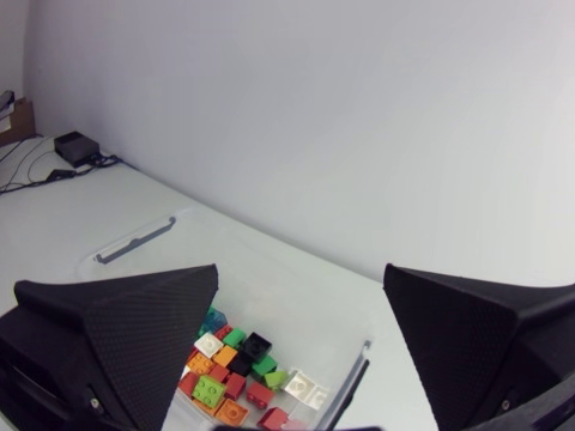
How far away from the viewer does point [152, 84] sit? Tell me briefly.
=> About 23.5 in.
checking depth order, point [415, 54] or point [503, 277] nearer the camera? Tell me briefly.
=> The closer one is point [415, 54].
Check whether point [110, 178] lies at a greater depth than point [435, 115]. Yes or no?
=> Yes
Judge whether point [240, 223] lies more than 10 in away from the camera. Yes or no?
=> Yes
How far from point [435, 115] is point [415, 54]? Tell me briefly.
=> My estimate is 4.2 in.
